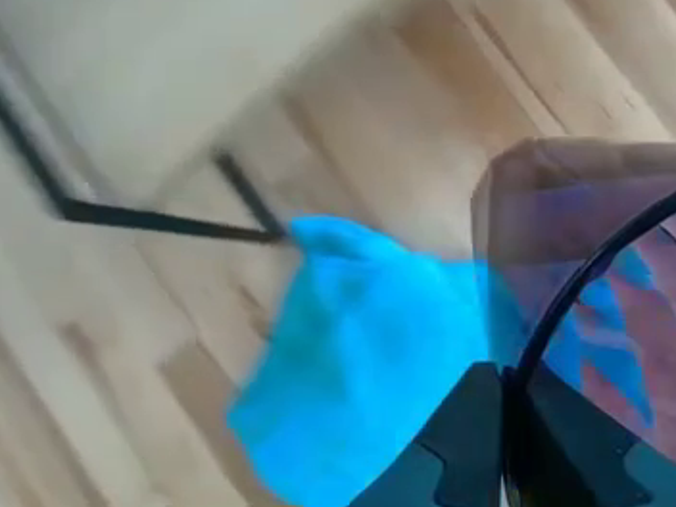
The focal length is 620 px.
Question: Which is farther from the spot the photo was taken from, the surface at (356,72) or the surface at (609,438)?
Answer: The surface at (356,72).

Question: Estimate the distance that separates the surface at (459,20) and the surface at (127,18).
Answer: Approximately 193 mm.

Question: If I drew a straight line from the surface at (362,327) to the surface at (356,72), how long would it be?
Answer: Approximately 164 mm.

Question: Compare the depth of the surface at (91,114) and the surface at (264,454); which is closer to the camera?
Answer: The surface at (91,114).

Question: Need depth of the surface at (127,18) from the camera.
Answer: Approximately 290 mm.

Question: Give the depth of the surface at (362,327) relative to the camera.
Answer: Approximately 362 mm.

